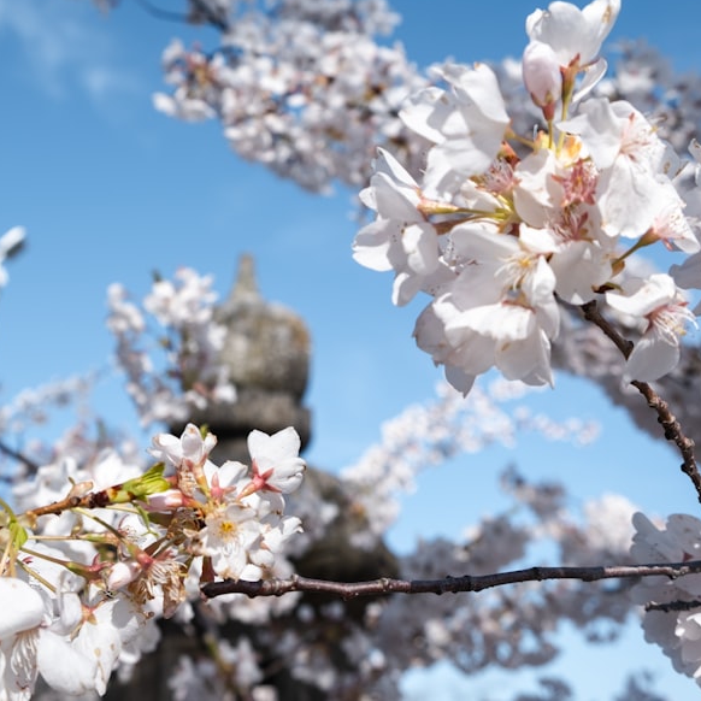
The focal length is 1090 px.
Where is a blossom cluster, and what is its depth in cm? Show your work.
Pixel: (530, 212)
Endpoints: (465, 389), (570, 6)
Size in the image = sqrt((570 - 465)^2 + (389 - 6)^2) = 397 px
Physical size ≈ 9.5 cm
Distance = focal length * physical size / size in the image = 1090 * 9.5 / 397 = 26.1 cm
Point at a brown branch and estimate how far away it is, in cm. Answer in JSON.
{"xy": [676, 440], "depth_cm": 29.1}
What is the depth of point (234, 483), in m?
0.298
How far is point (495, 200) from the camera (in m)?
0.268
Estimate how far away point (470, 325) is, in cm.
25.4
